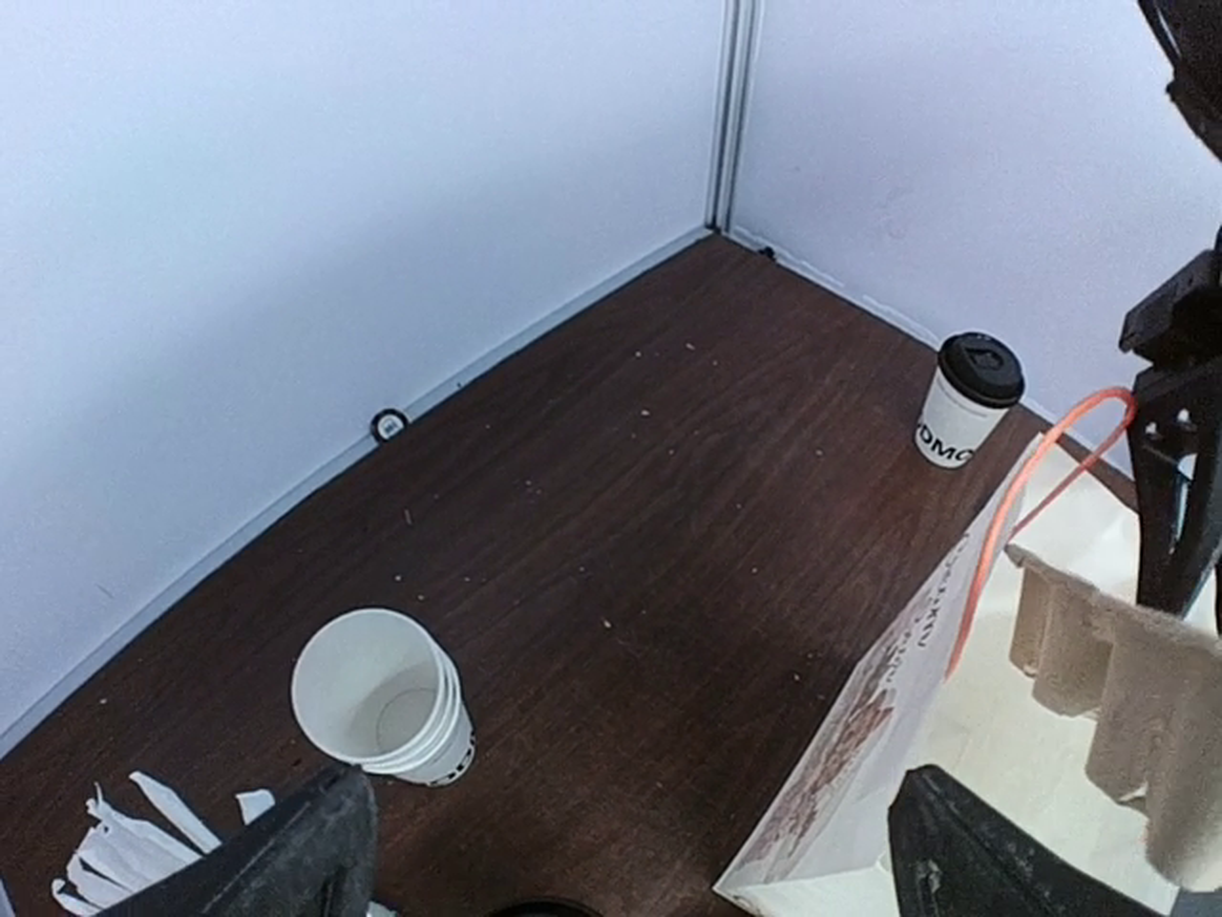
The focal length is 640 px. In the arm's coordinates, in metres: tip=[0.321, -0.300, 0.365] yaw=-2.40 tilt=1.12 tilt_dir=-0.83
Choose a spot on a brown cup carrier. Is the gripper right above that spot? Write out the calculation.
Brown cup carrier: pixel (1127, 663)
Spot straight below the gripper: (628, 899)
Error right in the picture ≈ 0.113 m
Error up in the picture ≈ 0.021 m
Picture right, in the arm's axes = (cos(yaw), sin(yaw)) = (cos(-2.40), sin(-2.40)) = (-0.737, -0.675)
Picture up, in the arm's axes = (-sin(yaw), cos(yaw)) = (0.675, -0.737)
Move = error right × picture right + error up × picture up = 0.113 × (-0.737, -0.675) + 0.021 × (0.675, -0.737) = (-0.069, -0.092) m
Target = tip + move = (0.321, -0.300) + (-0.069, -0.092) = (0.252, -0.392) m
Length of the move = √((-0.069)² + (-0.092)²) = 0.115 m
Lined up (within 0.02 m)? 0.115 ≥ 0.02, so no
